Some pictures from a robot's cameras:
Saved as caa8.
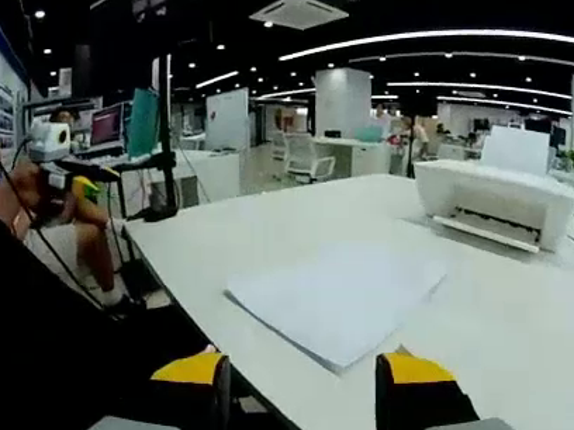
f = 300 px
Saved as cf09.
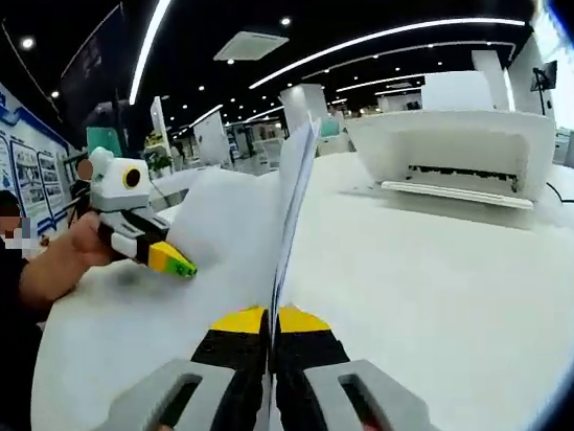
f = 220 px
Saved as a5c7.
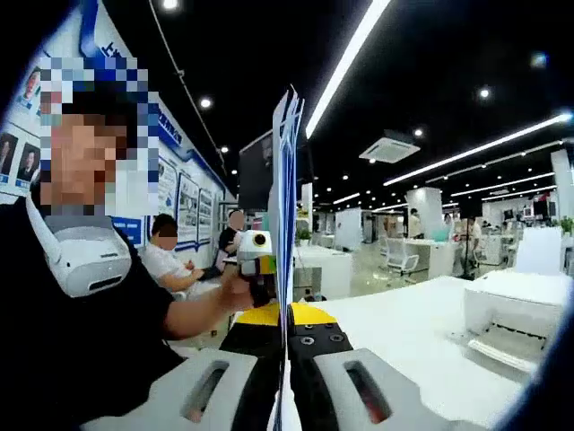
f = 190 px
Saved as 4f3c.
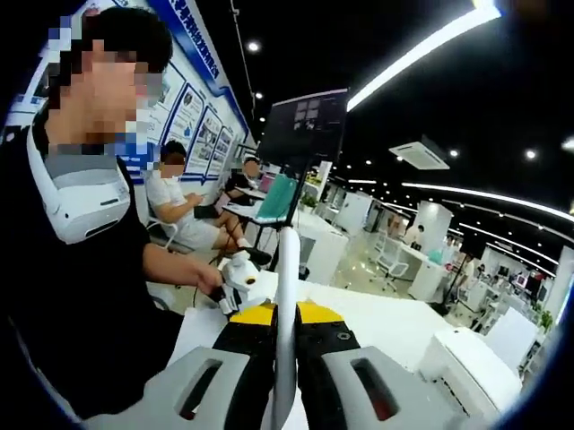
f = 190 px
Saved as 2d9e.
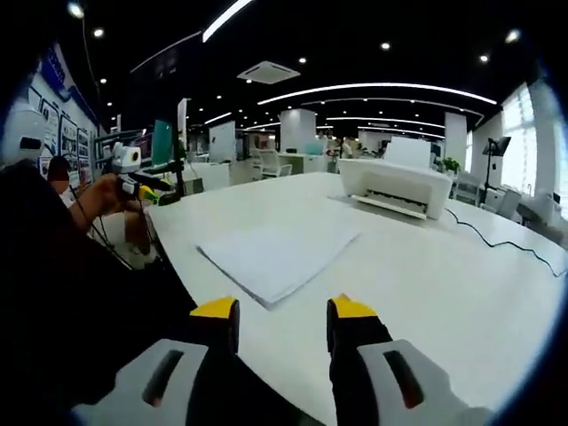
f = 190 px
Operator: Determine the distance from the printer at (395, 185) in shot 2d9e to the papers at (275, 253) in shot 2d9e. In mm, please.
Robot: Roughly 489 mm
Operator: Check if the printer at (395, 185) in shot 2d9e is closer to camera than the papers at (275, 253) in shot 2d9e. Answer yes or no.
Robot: No
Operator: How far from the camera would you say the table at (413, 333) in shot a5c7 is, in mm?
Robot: Roughly 369 mm
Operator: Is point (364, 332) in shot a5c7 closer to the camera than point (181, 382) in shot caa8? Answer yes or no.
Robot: No
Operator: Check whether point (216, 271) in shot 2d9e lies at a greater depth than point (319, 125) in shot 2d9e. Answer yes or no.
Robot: No
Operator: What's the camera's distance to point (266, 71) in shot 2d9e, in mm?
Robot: Roughly 2695 mm
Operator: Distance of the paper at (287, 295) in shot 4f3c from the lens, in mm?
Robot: Roughly 100 mm
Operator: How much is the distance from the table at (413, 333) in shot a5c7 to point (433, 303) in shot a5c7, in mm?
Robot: Roughly 268 mm
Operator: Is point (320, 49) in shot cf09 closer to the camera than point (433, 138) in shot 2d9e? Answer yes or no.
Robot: Yes
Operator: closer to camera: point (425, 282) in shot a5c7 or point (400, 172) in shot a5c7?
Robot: Point (425, 282) in shot a5c7
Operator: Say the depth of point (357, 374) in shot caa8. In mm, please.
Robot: Roughly 251 mm
